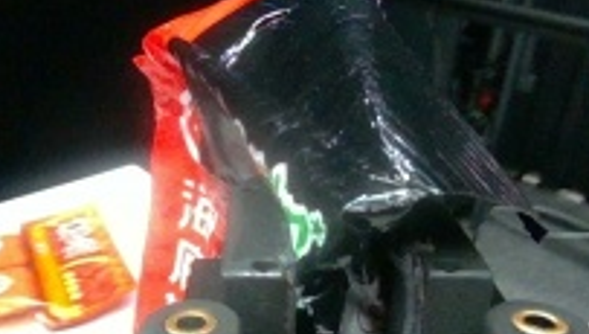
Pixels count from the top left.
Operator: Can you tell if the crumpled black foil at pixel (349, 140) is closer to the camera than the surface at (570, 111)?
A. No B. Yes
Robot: B.
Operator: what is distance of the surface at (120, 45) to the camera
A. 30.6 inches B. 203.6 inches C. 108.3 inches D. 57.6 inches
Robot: D.
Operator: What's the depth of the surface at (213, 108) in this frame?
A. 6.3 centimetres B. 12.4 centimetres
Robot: B.
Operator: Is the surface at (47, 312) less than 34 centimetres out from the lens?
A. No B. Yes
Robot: A.
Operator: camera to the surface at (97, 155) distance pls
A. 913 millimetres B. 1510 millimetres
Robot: B.
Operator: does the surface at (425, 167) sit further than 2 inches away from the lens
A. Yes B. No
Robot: A.
